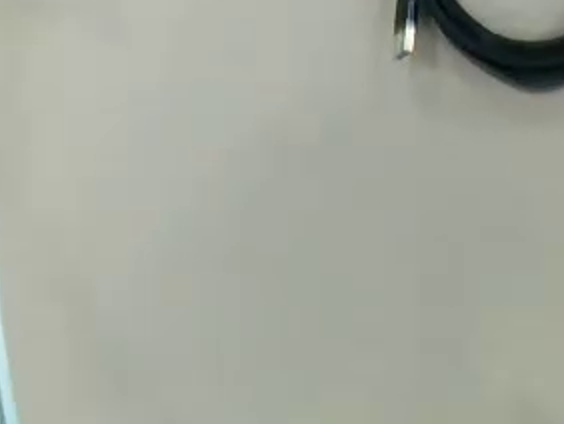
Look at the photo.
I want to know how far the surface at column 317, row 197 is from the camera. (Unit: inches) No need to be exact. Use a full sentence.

Along the camera's viewing axis, the surface at column 317, row 197 is 14 inches out.

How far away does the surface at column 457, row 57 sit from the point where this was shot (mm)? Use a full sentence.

The distance from the camera to the surface at column 457, row 57 is 347 millimetres.

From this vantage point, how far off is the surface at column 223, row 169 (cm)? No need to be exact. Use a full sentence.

The camera is separated from the surface at column 223, row 169 by 37 centimetres.

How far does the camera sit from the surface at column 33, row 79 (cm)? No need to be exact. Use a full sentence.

In camera coordinates, the surface at column 33, row 79 has a depth of 38 centimetres.

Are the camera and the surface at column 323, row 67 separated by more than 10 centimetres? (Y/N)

Y

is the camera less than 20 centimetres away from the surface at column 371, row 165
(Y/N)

N

